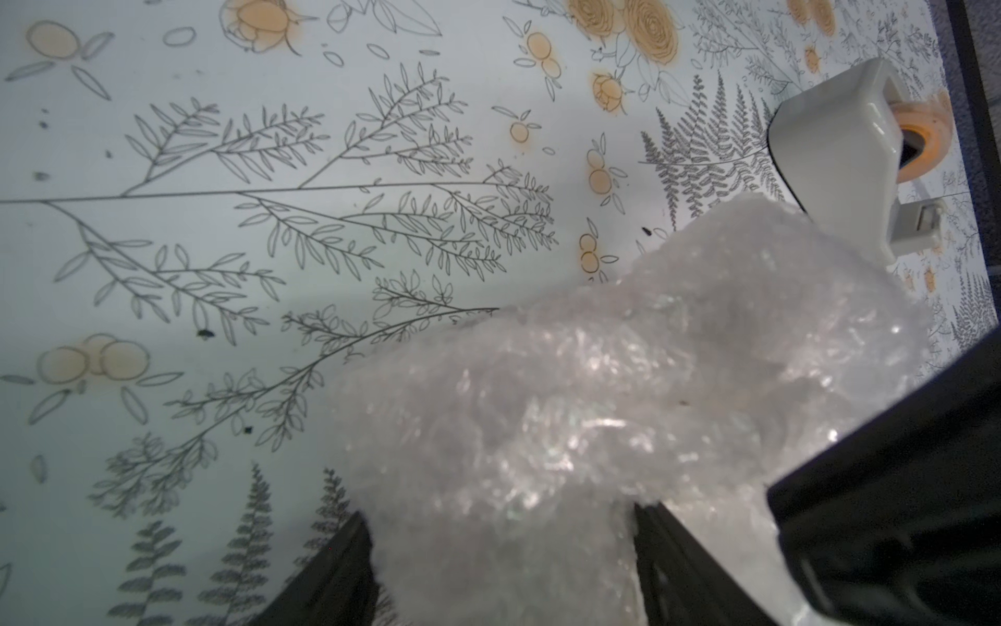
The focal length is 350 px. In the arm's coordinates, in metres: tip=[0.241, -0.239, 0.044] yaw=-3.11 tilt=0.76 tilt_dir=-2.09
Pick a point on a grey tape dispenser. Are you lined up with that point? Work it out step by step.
Grey tape dispenser: at (835, 157)
Where the gripper would land, going straight down: (470, 482)
Gap right in the image ~ 0.214 m
Gap up in the image ~ 0.149 m
Image right, in the arm's axes = (cos(yaw), sin(yaw)) = (cos(-3.11), sin(-3.11)) = (-1.000, -0.032)
Image up, in the arm's axes = (-sin(yaw), cos(yaw)) = (0.032, -1.000)
Move = gap right * image right + gap up * image up = 0.214 * (-1.000, -0.032) + 0.149 * (0.032, -1.000) = (-0.209, -0.156) m
New position = tip + move = (0.241, -0.239) + (-0.209, -0.156) = (0.032, -0.395) m
Length of the move = sqrt((-0.209)**2 + (-0.156)**2) = 0.261 m
Lined up (within 0.02 m)? 0.261 >= 0.02, so no
